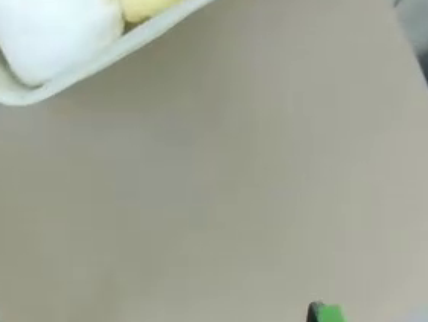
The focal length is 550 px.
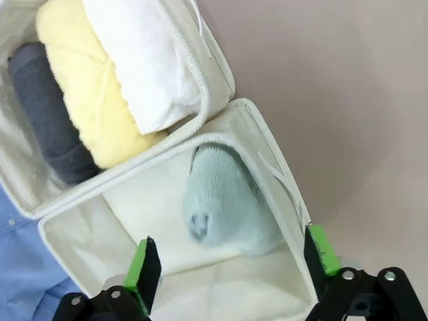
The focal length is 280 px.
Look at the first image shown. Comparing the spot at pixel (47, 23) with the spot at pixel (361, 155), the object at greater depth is the spot at pixel (361, 155).
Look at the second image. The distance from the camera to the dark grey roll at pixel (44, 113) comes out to 11.6 in.
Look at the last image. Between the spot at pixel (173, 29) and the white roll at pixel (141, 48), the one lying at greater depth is the white roll at pixel (141, 48).
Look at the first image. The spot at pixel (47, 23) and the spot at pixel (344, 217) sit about 11.8 in from each other.
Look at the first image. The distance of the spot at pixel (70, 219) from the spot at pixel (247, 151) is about 6.0 in.
